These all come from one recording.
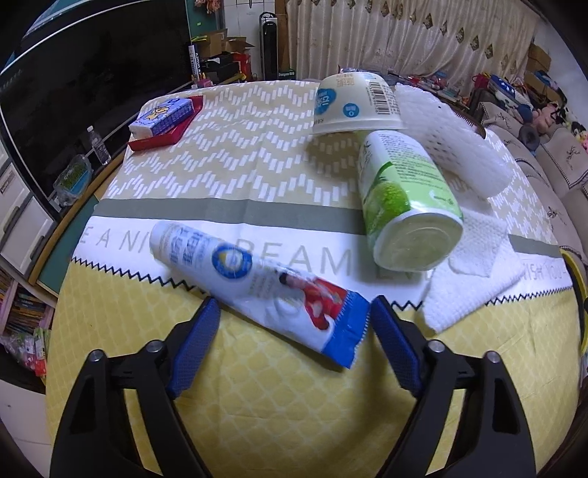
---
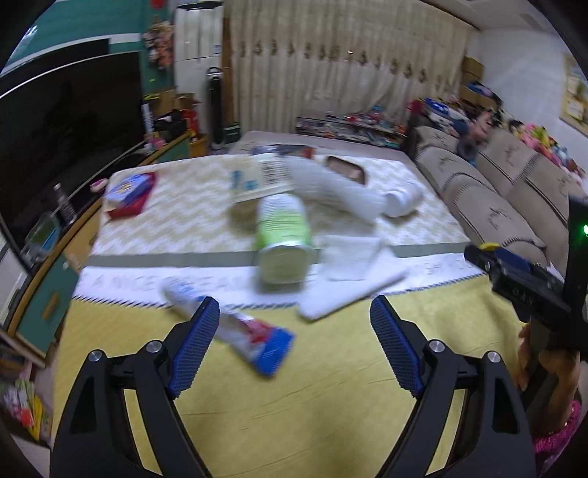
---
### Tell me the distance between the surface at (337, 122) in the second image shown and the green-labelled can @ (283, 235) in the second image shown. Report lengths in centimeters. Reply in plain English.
The green-labelled can @ (283, 235) in the second image shown lies at a distance from the surface at (337, 122) in the second image shown of about 256.3 cm.

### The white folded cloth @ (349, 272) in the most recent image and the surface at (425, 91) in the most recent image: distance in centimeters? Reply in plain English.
Between the white folded cloth @ (349, 272) in the most recent image and the surface at (425, 91) in the most recent image, the distance is 306.0 cm.

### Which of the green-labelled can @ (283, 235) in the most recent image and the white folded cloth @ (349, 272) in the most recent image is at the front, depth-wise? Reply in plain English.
For the green-labelled can @ (283, 235) in the most recent image versus the white folded cloth @ (349, 272) in the most recent image, closer to the camera is the green-labelled can.

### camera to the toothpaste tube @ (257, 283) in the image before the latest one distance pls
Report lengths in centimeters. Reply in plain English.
The estimated depth of the toothpaste tube @ (257, 283) in the image before the latest one from the camera is 10.6 cm.

